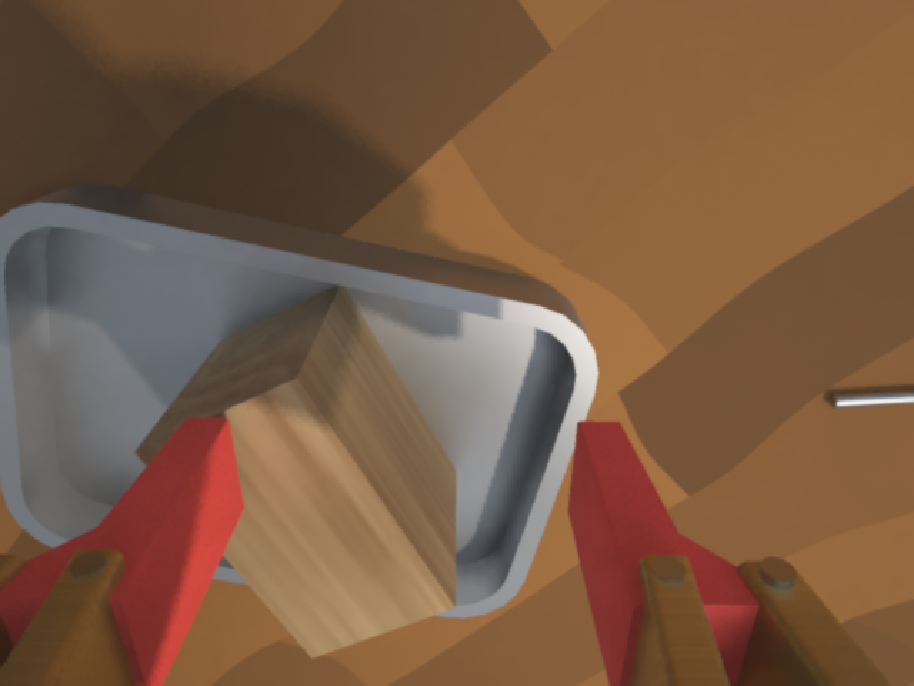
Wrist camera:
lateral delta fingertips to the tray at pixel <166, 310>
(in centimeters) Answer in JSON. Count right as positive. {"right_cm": -7.0}
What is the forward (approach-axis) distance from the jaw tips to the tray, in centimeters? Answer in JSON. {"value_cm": 5.6}
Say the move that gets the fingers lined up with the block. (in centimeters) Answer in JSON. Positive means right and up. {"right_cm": -1.7, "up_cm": -0.4}
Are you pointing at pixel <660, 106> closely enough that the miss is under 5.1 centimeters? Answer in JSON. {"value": false}
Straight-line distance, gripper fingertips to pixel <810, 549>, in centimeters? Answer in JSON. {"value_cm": 16.3}
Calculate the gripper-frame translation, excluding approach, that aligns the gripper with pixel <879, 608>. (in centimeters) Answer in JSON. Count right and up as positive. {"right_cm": 16.2, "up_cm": -10.6}
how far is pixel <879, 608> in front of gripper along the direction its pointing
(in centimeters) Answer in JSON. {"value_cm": 5.9}
